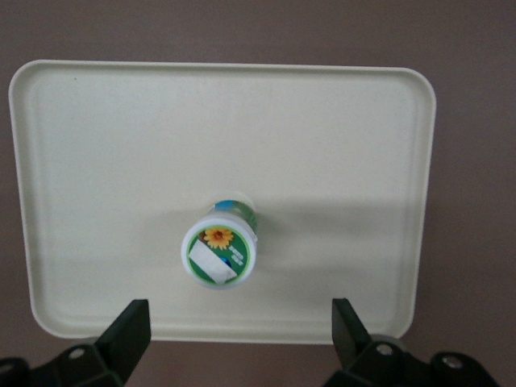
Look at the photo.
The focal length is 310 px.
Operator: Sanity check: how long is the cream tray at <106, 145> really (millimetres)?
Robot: 391 millimetres.
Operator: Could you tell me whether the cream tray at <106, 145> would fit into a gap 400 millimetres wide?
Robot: Yep.
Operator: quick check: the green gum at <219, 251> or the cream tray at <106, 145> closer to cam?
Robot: The green gum.
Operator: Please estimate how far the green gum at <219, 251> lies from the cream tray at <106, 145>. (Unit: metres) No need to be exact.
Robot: 0.16 metres.
